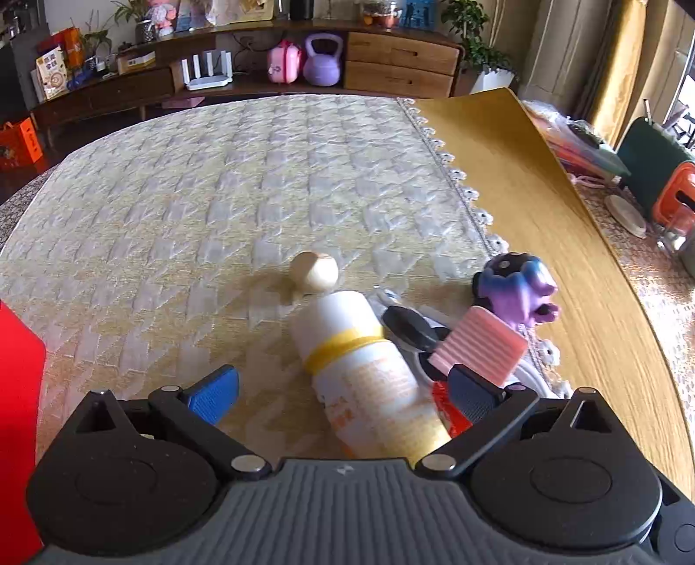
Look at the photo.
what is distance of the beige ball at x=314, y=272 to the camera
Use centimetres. 19.2 centimetres
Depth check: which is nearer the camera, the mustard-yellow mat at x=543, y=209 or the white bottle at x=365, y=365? The white bottle
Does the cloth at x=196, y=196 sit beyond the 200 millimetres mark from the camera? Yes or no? Yes
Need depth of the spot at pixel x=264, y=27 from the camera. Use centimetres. 108.6 centimetres
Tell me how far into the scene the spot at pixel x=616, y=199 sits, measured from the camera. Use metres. 0.342 metres
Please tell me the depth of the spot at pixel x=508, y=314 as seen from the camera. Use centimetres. 17.9 centimetres
